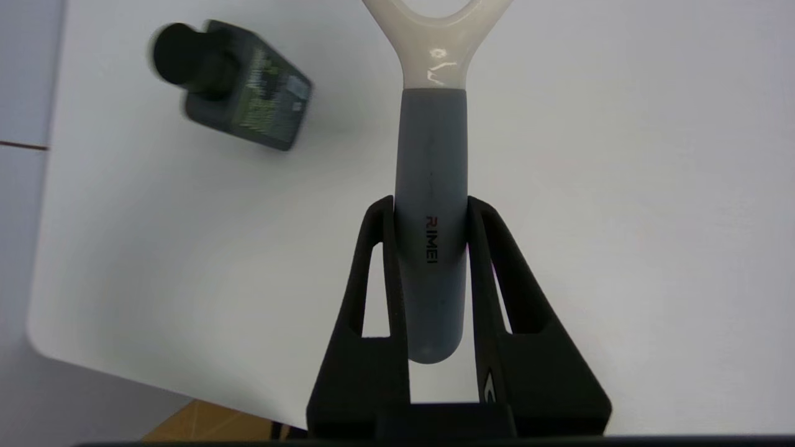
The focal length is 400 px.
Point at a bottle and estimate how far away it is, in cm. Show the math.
Position in the image: (246, 89)
Edges: (212, 127), (245, 30)
Size in pixels = √((245 − 212)² + (127 − 30)²) = 102 px
Physical size ≈ 6.0 cm
Depth = focal length × physical size / size in pixels = 400 × 6.0 / 102 = 23.5 cm
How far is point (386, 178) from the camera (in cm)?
33.4
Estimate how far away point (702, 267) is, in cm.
30.9
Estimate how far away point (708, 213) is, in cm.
30.6
